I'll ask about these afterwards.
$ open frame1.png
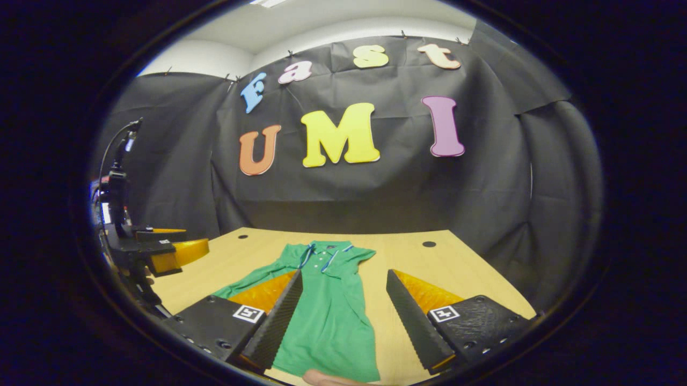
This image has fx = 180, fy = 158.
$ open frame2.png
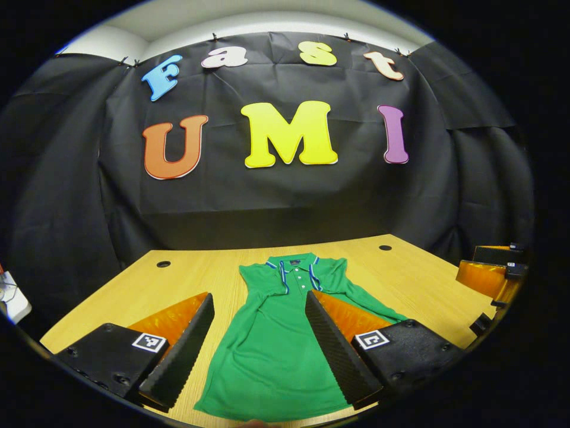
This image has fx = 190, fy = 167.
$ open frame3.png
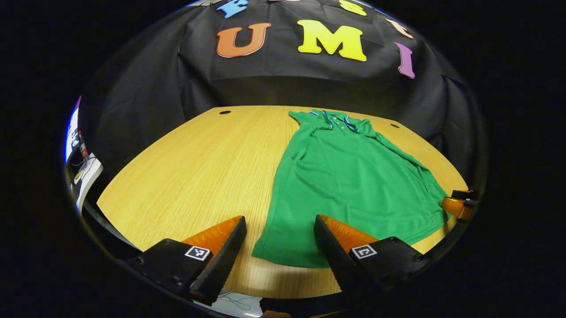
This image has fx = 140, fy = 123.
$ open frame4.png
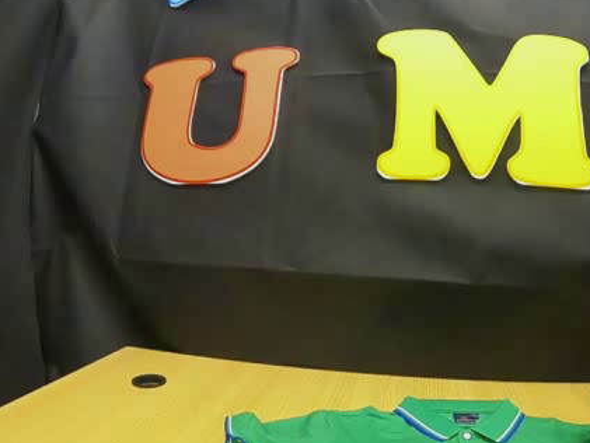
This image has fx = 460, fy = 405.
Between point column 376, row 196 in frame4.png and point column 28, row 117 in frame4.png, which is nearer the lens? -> point column 376, row 196 in frame4.png
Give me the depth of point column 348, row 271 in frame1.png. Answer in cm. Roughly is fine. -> 43 centimetres
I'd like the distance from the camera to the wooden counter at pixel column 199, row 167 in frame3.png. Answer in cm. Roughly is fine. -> 24 centimetres
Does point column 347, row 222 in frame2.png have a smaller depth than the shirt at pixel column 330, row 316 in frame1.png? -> no
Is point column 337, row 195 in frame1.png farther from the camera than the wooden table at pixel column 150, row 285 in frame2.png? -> yes
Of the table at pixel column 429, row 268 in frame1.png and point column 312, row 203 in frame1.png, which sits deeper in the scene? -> point column 312, row 203 in frame1.png
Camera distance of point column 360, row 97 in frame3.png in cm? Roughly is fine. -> 57 centimetres
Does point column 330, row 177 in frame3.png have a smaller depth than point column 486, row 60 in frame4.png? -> yes
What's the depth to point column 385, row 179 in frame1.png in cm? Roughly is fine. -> 66 centimetres
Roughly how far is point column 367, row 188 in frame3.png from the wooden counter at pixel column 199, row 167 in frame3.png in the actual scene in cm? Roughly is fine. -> 30 centimetres
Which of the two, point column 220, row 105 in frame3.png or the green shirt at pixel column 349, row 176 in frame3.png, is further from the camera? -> point column 220, row 105 in frame3.png
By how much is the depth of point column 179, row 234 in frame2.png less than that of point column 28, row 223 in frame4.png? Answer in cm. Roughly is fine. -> 16 centimetres
